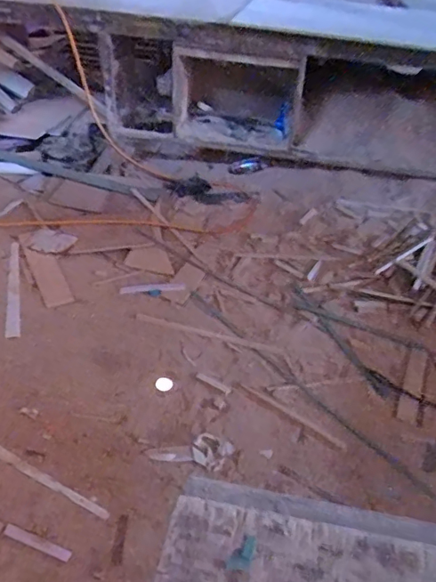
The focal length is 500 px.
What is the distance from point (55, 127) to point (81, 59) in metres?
0.432

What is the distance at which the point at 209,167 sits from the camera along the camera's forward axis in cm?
236.8

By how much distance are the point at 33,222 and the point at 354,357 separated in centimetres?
138.1

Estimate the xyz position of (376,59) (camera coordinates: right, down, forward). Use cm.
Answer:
(57.0, -83.3, 180.5)

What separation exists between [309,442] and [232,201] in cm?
119.3

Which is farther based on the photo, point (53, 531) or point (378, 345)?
point (378, 345)

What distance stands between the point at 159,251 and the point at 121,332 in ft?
1.385

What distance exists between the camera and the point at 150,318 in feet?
5.808

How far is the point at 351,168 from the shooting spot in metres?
2.176

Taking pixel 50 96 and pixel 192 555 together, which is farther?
pixel 50 96

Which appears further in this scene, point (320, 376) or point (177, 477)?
point (320, 376)

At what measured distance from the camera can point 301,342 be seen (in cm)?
168.1

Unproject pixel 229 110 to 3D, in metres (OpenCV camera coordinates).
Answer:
(0.048, -0.781, 2.175)

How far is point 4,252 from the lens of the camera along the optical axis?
196.9 cm

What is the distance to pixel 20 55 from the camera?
2372mm

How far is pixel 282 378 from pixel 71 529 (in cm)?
73.2

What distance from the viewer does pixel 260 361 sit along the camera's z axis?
1634 millimetres

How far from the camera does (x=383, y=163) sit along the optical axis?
2.164m

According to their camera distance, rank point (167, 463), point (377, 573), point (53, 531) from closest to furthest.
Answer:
point (377, 573), point (53, 531), point (167, 463)

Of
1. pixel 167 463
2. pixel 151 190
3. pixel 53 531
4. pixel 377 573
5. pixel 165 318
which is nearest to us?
pixel 377 573

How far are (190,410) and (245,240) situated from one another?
797 mm

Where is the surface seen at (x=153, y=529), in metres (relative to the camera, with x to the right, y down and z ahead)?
(-0.160, 0.591, 1.252)

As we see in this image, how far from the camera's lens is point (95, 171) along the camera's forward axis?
2367 millimetres
